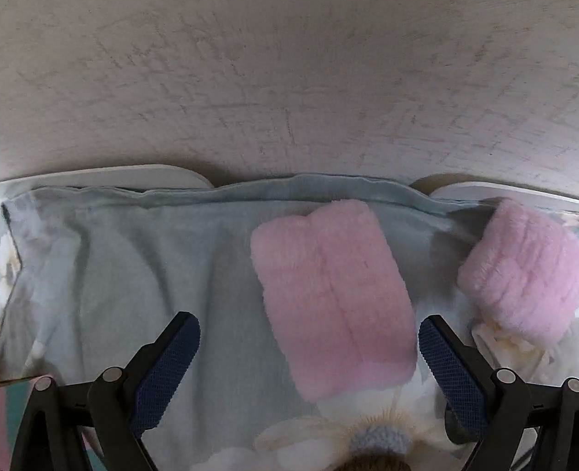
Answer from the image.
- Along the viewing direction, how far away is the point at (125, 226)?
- Approximately 6.0 in.
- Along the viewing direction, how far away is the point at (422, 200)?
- Approximately 5.2 in.
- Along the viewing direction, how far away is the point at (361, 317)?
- Approximately 4.5 in.
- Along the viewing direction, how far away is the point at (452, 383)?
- Approximately 2.8 in.
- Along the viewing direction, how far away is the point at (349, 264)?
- Approximately 4.7 in.
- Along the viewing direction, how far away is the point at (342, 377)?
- Approximately 4.3 in.
